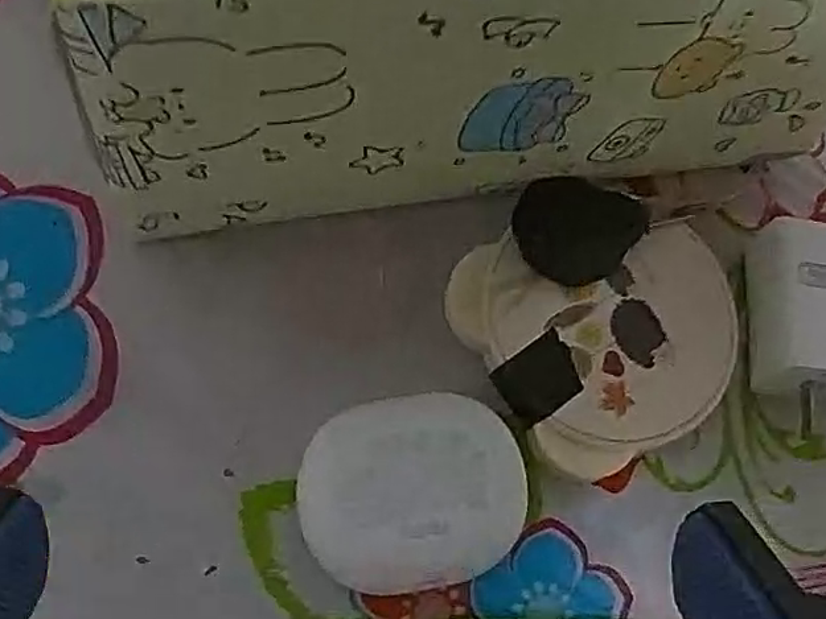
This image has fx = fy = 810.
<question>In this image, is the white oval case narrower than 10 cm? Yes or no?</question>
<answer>Yes.</answer>
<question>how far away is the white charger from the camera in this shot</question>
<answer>Approximately 19.4 cm.</answer>
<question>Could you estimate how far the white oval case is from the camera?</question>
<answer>Approximately 17.7 cm.</answer>
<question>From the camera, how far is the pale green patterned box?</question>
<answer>Approximately 16.8 cm.</answer>
